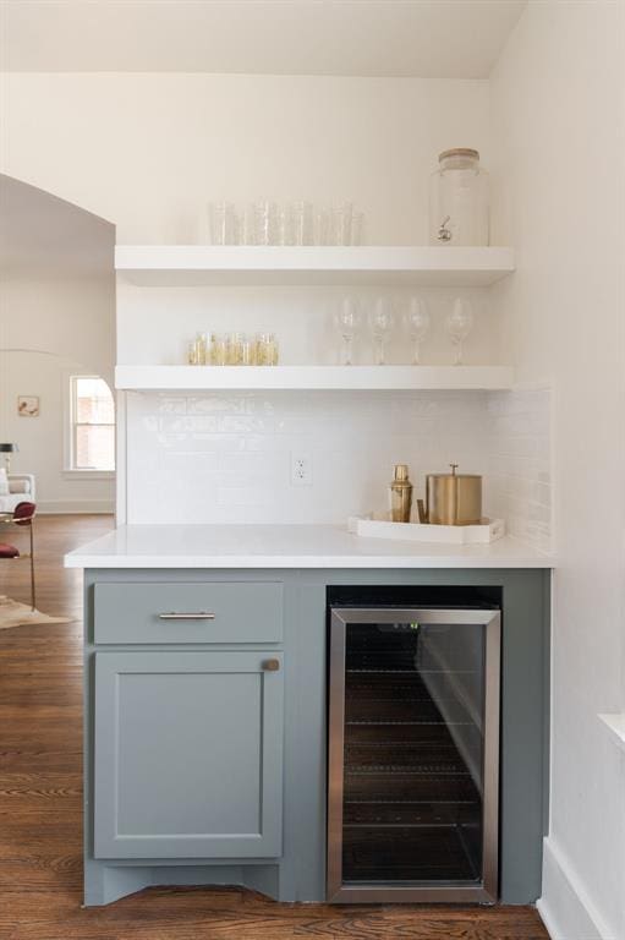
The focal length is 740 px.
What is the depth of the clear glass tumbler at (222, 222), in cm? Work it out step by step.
Endpoints: (222, 203), (222, 246)
Real size: about 13.4 cm
Size in pixels = 246 - 203 = 43 px
Distance = focal length * real size / size in pixels = 740 * 13.4 / 43 = 230.6 cm
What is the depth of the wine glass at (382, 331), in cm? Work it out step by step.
Endpoints: (382, 298), (382, 365)
Real size: about 21.7 cm
Size in pixels = 365 - 298 = 67 px
Distance = focal length * real size / size in pixels = 740 * 21.7 / 67 = 239.7 cm
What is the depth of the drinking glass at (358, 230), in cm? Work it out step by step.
Endpoints: (357, 211), (356, 246)
Real size: about 10.8 cm
Size in pixels = sqrt((357 - 356)^2 + (246 - 211)^2) = 35 px
Distance = focal length * real size / size in pixels = 740 * 10.8 / 35 = 228.3 cm
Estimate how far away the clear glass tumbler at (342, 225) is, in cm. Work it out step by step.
Endpoints: (343, 204), (341, 246)
Real size: about 13.5 cm
Size in pixels = sqrt((343 - 341)^2 + (246 - 204)^2) = 42 px
Distance = focal length * real size / size in pixels = 740 * 13.5 / 42 = 237.9 cm
